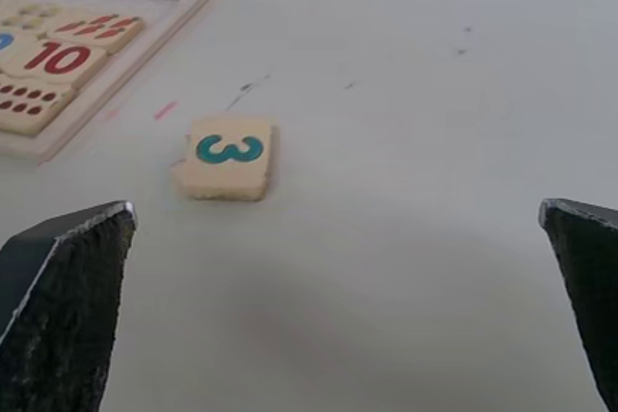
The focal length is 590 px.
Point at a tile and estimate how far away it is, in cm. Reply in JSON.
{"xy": [227, 156], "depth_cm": 18.6}
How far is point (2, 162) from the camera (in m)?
0.200
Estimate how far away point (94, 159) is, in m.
0.196
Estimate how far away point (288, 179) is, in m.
0.182
